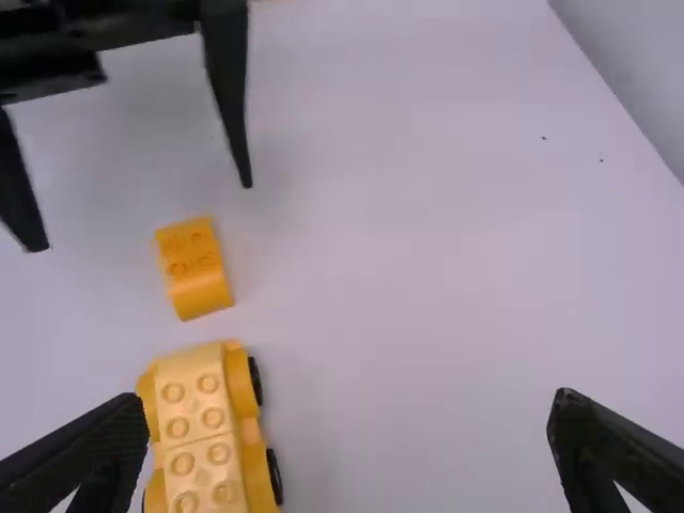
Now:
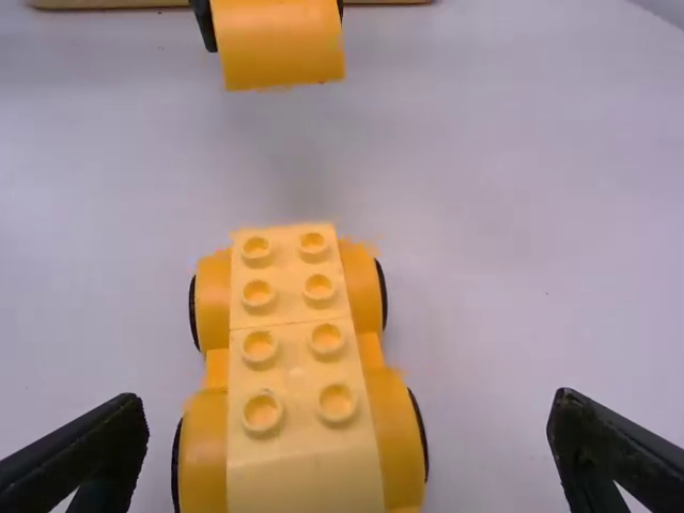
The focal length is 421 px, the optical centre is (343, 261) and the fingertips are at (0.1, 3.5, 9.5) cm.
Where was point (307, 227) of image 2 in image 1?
[201, 367]
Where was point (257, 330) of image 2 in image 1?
[177, 453]
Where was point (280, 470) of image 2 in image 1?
out of view
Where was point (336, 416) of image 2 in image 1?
[224, 500]
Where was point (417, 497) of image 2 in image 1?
out of view
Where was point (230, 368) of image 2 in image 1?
[165, 475]
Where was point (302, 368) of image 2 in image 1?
[205, 471]
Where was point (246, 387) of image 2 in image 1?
[175, 489]
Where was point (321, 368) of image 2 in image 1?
[216, 470]
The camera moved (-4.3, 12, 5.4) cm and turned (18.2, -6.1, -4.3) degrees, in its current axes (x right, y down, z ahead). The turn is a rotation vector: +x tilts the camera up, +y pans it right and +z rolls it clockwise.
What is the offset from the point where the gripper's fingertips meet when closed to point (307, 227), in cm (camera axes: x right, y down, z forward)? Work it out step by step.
Match in image 1: (201, 367)
Lens distortion: small
Corrected for the turn = (201, 367) rotated by (-18.2, 6.1, 4.3) degrees = (220, 509)
Disparity in y = 509 - 227 = 282 px
Pixels from centre = 509 - 261 = 248 px
Depth = (focal length × move down - pixels from centre × move ahead) / disparity = (421 × 12 - 248 × 5.4) / 282 = (5052 - 1339.2) / 282 = 3712.8 / 282 = 13.2 cm
Right of the camera = (x - centre x) × depth / focal length = (307 - 343) × 13.2 / 421 = -1.1 cm
Down from the camera = (y - centre y) × depth / focal length = (227 - 261) × 13.2 / 421 = -1.1 cm
Offset = (right, down, depth) - fingertips = (-1.1, -1.1, 13.2) - (0.1, 3.5, 9.5) = (-1.2, -4.6, 3.7) cm
Between the fingers? no
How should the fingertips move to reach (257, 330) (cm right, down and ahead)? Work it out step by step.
Match in image 1: (177, 453)
Lens distortion: small
Corrected for the turn = (177, 453) rotated by (-18.2, 6.1, 4.3) degrees = (175, 620)
Disparity in y = 620 - 330 = 290 px
Pixels from centre = 620 - 261 = 359 px
Depth = (focal length × move down - pixels from centre × move ahead) / disparity = (421 × 12 - 359 × 5.4) / 290 = (5052 - 1938.6) / 290 = 3113.4 / 290 = 10.7 cm
Right of the camera = (x - centre x) × depth / focal length = (257 - 343) × 10.7 / 421 = -2.2 cm
Down from the camera = (y - centre y) × depth / focal length = (330 - 261) × 10.7 / 421 = 1.8 cm
Offset = (right, down, depth) - fingertips = (-2.2, 1.8, 10.7) - (0.1, 3.5, 9.5) = (-2.3, -1.7, 1.2) cm
Between the fingers? no
